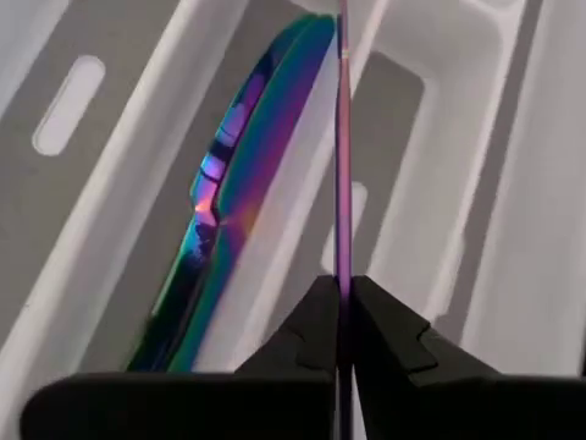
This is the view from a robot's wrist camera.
Compute the depth of the point at (568, 119) in camera coordinates. (in cm) A rough figure will do. 16 cm.
Compute the depth of the point at (322, 203) in camera coordinates. (in cm) A rough figure will do. 16 cm.
Compute the depth of the point at (208, 59) in camera coordinates. (in cm) A rough figure will do. 16 cm.
Compute the depth of the point at (57, 315) in camera coordinates. (in cm) A rough figure will do. 13 cm.
Compute the depth of the point at (338, 306) in camera coordinates. (in cm) A rough figure will do. 8 cm.
Compute the depth of the point at (399, 241) in camera coordinates. (in cm) A rough figure will do. 17 cm.
Find the depth of the point at (390, 180). (in cm) A rough figure will do. 18 cm.
